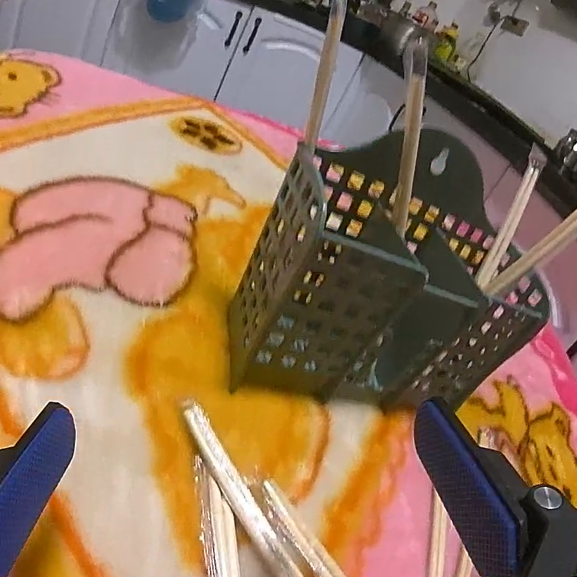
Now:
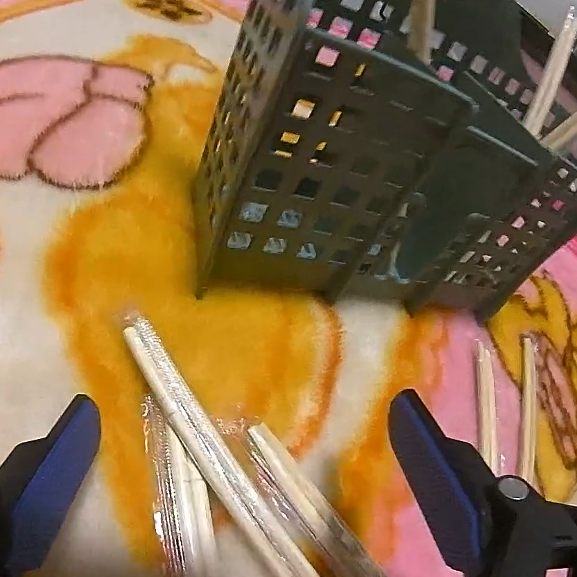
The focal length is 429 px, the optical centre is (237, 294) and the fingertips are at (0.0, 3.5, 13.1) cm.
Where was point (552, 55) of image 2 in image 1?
[515, 201]
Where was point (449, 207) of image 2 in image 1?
[412, 337]
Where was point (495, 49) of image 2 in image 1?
[462, 209]
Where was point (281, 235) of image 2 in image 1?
[292, 354]
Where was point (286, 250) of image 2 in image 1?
[295, 364]
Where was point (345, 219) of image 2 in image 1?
[337, 346]
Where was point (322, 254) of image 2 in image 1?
[320, 368]
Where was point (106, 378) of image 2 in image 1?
[170, 443]
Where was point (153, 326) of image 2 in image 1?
[203, 410]
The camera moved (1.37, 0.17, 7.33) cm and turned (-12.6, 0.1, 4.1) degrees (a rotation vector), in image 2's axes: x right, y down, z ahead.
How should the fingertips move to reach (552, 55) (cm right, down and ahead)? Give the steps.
Same point in image 1: (515, 201)
Lens distortion: too large to triangulate
Depth by eye ≈ 16.2 cm
Right of the camera ≈ 17.6 cm
Down from the camera ≈ -13.3 cm
Offset = (right, down, depth) - fingertips = (17.6, -13.3, 16.2) - (0.0, 3.5, 13.1) = (17.6, -16.8, 3.1) cm
Would closing now pinch that exact spot? no
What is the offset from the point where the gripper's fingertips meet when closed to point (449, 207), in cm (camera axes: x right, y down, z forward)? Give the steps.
Same point in image 1: (412, 337)
Lens distortion: too large to triangulate
Depth by eye ≈ 15.9 cm
Right of the camera ≈ 8.7 cm
Down from the camera ≈ -3.6 cm
Offset = (right, down, depth) - fingertips = (8.7, -3.6, 15.9) - (0.0, 3.5, 13.1) = (8.7, -7.1, 2.8) cm
Would closing now pinch that exact spot? no
